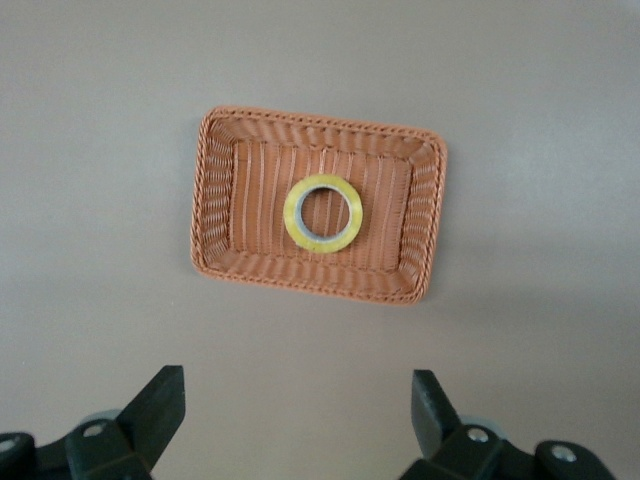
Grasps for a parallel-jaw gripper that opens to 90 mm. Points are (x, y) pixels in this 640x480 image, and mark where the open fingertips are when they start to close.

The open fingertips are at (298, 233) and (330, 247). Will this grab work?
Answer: No

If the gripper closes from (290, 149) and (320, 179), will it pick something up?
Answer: No

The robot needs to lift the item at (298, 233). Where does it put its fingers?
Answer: [[297, 176], [314, 200]]

